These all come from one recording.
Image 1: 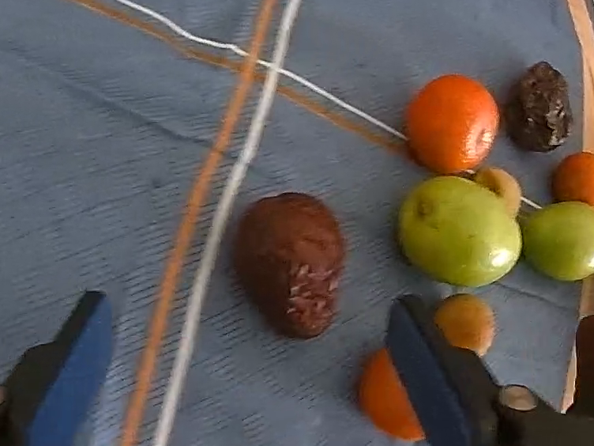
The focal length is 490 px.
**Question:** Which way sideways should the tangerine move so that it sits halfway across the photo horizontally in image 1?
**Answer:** left

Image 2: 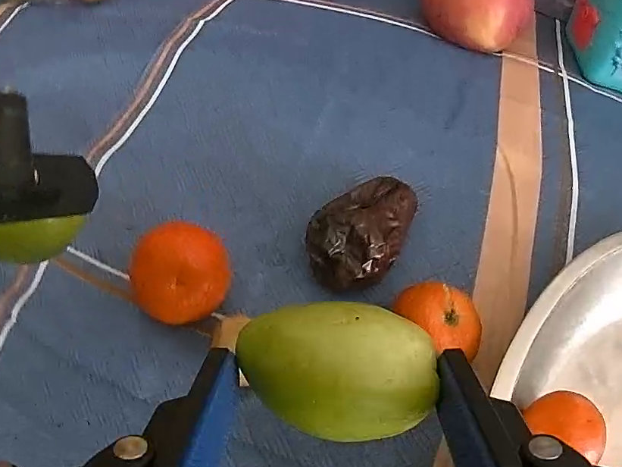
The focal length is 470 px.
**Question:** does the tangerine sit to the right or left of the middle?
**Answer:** left

